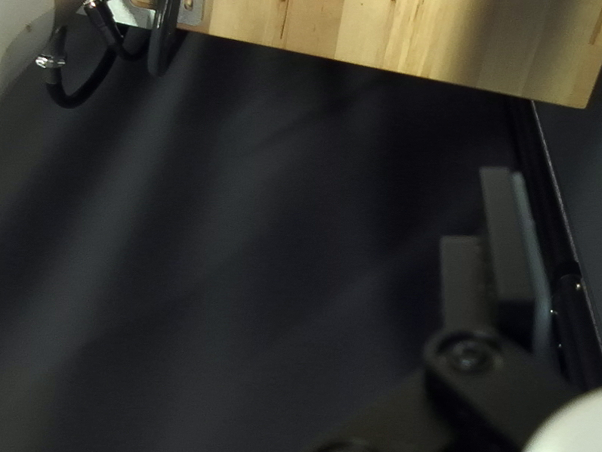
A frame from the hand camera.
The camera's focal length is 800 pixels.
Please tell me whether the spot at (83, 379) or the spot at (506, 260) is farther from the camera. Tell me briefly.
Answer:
Looks like the spot at (83, 379).
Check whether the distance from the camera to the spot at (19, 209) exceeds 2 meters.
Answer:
No.
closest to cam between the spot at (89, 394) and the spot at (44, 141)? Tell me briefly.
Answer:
Should be the spot at (89, 394).
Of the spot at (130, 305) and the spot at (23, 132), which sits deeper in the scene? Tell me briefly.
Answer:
the spot at (23, 132)
